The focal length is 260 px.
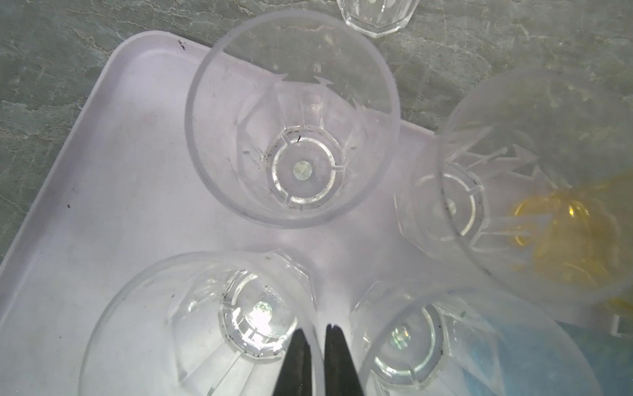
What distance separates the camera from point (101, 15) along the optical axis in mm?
210

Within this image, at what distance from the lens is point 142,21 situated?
209 millimetres

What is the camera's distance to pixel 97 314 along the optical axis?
6.92 inches

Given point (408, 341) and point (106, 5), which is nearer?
point (408, 341)

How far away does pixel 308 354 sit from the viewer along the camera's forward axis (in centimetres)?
8.0

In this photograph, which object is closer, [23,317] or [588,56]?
[23,317]

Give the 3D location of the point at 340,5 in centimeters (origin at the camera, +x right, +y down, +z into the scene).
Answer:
(2.0, -14.8, 20.9)

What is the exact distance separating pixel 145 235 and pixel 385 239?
0.171m

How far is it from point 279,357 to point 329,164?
0.126m

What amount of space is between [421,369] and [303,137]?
16.6cm

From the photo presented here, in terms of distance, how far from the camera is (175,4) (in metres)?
0.211

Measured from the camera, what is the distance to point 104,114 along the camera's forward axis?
193mm

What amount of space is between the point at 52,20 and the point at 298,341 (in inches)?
12.11

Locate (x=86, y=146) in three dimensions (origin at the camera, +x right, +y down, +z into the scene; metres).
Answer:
(-0.171, -0.036, 0.189)

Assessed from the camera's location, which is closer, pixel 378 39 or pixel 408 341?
pixel 408 341

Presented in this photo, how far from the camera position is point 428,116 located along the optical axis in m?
0.196

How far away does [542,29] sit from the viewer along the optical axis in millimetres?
205
